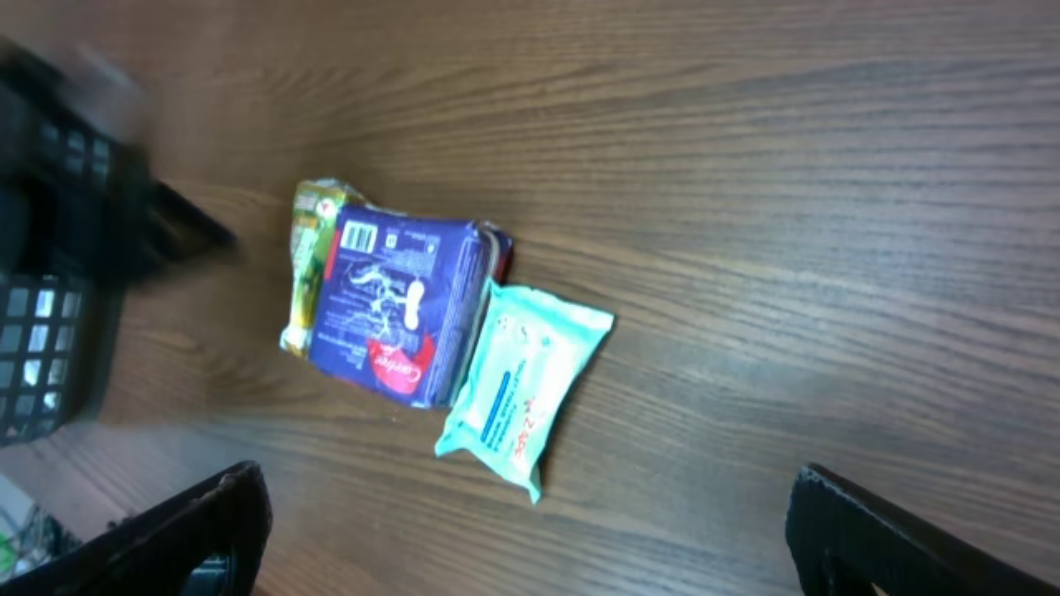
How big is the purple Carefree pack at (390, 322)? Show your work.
Real span ≈ 12.0 cm
Edge pixels: (366, 386), (431, 220)
Apparent span = √((431 − 366)² + (386 − 220)²) = 178 px
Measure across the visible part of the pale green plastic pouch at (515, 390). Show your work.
Real span ≈ 11.6 cm
Edge pixels: (485, 462), (554, 297)
Apparent span = √((554 − 485)² + (462 − 297)²) = 179 px
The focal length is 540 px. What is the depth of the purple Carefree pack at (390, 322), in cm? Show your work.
Distance = focal length × real span ÷ apparent span = 540 × 12.0 ÷ 178 = 36.4 cm
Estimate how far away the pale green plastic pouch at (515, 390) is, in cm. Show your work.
Distance = focal length × real span ÷ apparent span = 540 × 11.6 ÷ 179 = 35.0 cm
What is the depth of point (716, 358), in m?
0.31
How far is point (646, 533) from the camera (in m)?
0.32
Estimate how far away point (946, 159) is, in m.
0.27
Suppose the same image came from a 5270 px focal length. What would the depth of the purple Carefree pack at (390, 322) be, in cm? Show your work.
Distance = focal length × real span ÷ apparent span = 5270 × 12.0 ÷ 178 = 355.3 cm
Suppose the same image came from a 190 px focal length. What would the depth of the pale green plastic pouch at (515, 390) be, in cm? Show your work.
Distance = focal length × real span ÷ apparent span = 190 × 11.6 ÷ 179 = 12.3 cm
